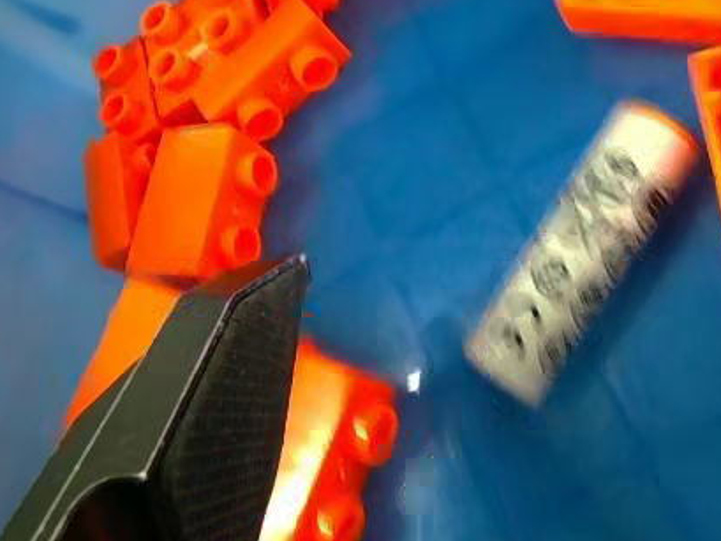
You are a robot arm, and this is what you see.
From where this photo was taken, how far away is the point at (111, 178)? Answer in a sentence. The point at (111, 178) sits about 158 millimeters away.
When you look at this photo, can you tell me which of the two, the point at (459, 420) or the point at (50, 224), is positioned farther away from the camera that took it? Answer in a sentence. The point at (50, 224) is further away.
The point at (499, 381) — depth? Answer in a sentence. The depth is 115 millimeters.
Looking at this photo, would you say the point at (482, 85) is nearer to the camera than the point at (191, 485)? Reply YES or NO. NO
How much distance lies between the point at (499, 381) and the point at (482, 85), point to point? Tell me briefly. Best guess: 60 millimeters.
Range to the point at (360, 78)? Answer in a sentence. That's 153 millimeters.
